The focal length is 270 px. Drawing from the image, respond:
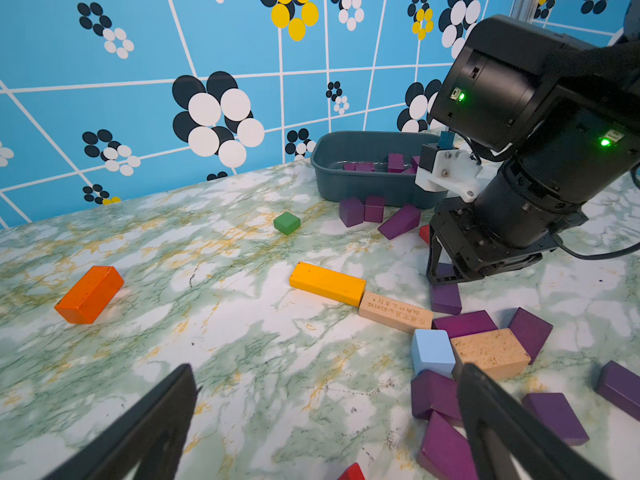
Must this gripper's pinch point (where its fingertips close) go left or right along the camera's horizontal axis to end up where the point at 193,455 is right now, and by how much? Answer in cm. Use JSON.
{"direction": "left", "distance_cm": 10.3}

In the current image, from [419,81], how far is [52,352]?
787mm

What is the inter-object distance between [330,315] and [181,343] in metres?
0.164

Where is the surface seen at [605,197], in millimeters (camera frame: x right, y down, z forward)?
(478, -66, 445)

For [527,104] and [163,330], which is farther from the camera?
[163,330]

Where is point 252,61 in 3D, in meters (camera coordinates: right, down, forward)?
(-0.123, -0.305, 0.474)

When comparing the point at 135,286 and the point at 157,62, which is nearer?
the point at 135,286

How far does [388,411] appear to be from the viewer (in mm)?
243

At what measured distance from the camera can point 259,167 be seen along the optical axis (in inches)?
23.23

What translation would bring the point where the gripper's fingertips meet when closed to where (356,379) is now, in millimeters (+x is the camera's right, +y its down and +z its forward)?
(35, 78, 165)

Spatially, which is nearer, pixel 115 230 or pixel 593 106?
pixel 593 106

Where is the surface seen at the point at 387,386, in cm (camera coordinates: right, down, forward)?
(6.3, 12.7, 25.7)

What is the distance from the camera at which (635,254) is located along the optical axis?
0.354 metres

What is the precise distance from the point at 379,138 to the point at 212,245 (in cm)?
36.2

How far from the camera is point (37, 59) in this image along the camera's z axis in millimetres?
369

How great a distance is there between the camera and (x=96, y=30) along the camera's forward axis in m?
0.375

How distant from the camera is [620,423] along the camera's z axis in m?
0.227

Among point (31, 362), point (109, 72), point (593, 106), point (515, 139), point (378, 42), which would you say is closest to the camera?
point (593, 106)

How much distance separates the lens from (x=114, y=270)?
346 millimetres

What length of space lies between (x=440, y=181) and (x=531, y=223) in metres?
0.098

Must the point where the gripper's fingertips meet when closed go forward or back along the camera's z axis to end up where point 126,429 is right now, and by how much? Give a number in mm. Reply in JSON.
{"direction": "back", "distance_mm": 30}

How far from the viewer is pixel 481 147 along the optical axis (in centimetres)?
20.3

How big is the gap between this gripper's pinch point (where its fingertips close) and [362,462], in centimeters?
17.2

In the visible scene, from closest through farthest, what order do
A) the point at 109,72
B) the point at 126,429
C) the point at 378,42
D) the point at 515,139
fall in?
the point at 126,429 → the point at 515,139 → the point at 109,72 → the point at 378,42

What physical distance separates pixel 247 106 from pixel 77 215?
36.1cm

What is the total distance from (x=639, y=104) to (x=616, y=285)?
0.275m

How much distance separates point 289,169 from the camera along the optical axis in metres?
0.573
